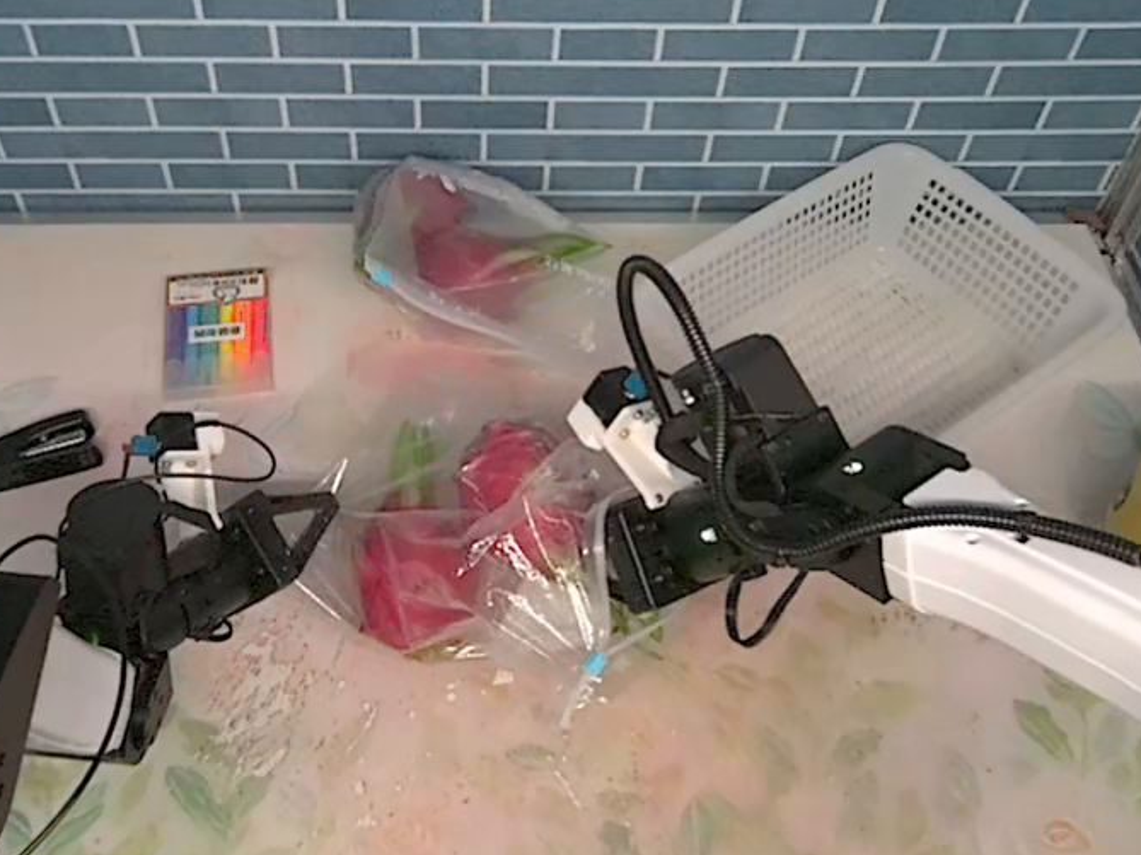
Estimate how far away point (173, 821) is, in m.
0.870
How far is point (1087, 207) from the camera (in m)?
1.278
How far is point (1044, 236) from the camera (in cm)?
109.3
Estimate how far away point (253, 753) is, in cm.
89.7
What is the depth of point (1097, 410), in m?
1.111
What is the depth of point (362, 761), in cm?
89.5
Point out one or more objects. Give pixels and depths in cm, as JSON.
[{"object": "black stapler", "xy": [58, 446], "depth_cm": 104.1}]
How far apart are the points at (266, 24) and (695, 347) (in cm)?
58.3
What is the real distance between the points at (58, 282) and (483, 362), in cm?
41.9
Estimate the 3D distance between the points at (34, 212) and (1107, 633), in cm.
106.1
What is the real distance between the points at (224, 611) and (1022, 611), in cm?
50.9
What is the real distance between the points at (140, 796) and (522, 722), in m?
0.274
